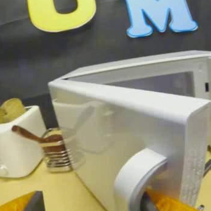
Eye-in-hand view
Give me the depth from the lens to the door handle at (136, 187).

11.1 cm.

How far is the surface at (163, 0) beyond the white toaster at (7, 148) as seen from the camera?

34.7 cm.

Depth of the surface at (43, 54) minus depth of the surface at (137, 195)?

65.4 cm.

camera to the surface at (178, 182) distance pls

11.5 cm.

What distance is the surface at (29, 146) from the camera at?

49.0 cm.

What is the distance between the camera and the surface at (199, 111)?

10.8 cm.

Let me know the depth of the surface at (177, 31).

81.6 cm.

